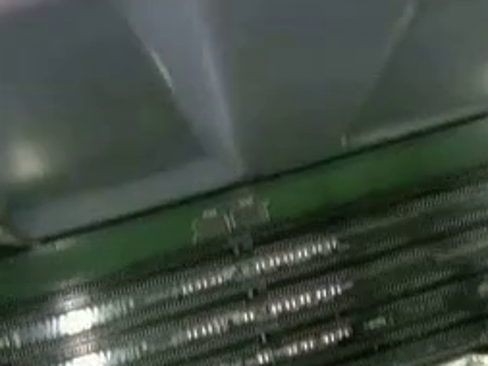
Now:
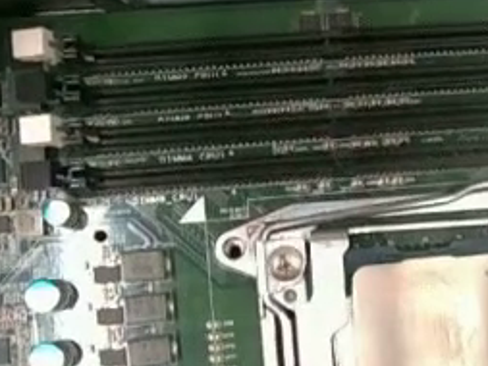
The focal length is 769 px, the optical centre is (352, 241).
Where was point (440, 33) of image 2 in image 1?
[360, 206]
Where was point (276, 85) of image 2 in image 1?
[192, 307]
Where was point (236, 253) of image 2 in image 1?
out of view
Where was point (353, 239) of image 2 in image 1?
out of view
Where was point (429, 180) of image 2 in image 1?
out of view
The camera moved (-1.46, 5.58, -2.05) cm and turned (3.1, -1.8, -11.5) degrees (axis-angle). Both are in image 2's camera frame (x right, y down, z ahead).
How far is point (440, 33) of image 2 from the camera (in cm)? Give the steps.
In image 1: (360, 206)
Lens distortion: small
Without the rotation = (360, 206) rotated by (-3.1, 1.8, 11.5) degrees = (387, 252)
Parallax in y = 252 - 33 = 219 px
Pixels from centre = 252 - 241 = 11 px
Depth = (focal length * move down - pixels from centre * move ahead) / parallax = (769 * 5.58 - 11 * (-2.05)) / 219 = (4291.02 - (-22.55)) / 219 = 4313.57 / 219 = 19.7 cm
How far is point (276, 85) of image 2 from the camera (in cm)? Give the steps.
In image 1: (192, 307)
Lens distortion: small
Without the rotation = (192, 307) rotated by (-3.1, 1.8, 11.5) degrees = (202, 317)
Parallax in y = 317 - 85 = 232 px
Pixels from centre = 317 - 241 = 76 px
Depth = (focal length * move down - pixels from centre * move ahead) / parallax = (769 * 5.58 - 76 * (-2.05)) / 232 = (4291.02 - (-155.8)) / 232 = 4446.82 / 232 = 19.2 cm
